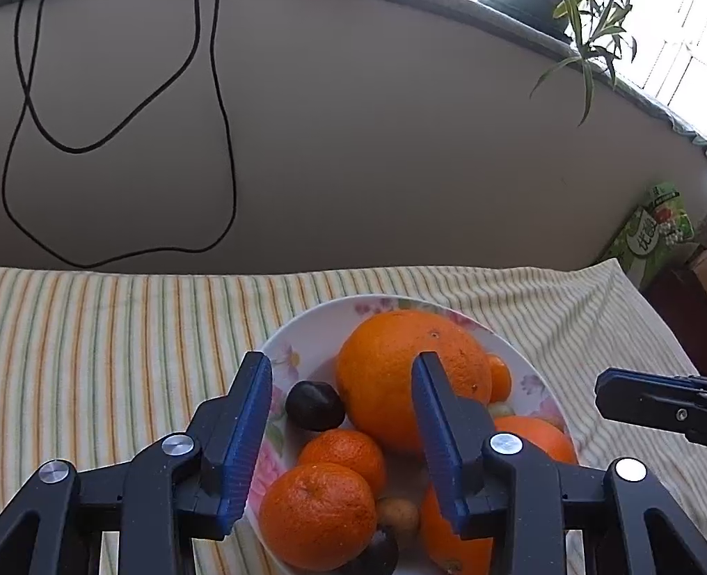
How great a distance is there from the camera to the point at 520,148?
0.509 metres

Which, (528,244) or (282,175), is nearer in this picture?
(282,175)

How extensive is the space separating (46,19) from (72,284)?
0.740ft

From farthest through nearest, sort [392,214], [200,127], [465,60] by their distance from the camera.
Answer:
[392,214]
[465,60]
[200,127]

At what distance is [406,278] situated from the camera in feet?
1.000

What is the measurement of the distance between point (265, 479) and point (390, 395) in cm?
6.0

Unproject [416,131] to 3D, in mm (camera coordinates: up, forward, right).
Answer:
(169, 442, 70)

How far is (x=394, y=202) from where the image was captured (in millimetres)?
510

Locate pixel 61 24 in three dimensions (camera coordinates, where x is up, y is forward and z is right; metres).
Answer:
(0.205, 0.235, -0.234)

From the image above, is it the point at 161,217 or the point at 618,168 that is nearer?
the point at 161,217

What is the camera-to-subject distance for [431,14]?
34.4cm

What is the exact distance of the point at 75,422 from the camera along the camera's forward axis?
0.525ft

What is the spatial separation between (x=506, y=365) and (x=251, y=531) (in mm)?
163

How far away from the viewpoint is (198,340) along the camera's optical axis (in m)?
0.216

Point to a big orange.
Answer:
(406, 376)

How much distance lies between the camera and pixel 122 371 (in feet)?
0.613

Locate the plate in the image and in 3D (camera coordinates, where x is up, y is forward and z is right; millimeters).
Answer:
[281,341], at (-25, 196, -33)

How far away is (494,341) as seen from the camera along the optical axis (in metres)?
0.241

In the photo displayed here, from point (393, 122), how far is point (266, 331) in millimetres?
288
